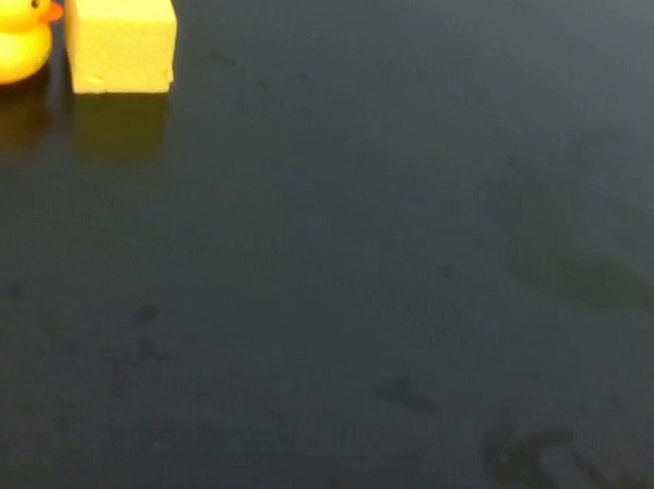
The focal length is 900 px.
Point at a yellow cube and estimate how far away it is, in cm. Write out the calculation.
Pixel: (120, 27)
Opposite edges: (66, 28), (175, 28)
Size in pixels = 175 − 66 = 109 px
True size ≈ 5.2 cm
Distance from the camera = focal length × true size / size in pixels = 900 × 5.2 / 109 = 42.9 cm
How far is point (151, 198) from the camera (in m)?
0.406
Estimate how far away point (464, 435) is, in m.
0.362
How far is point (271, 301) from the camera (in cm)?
38.3
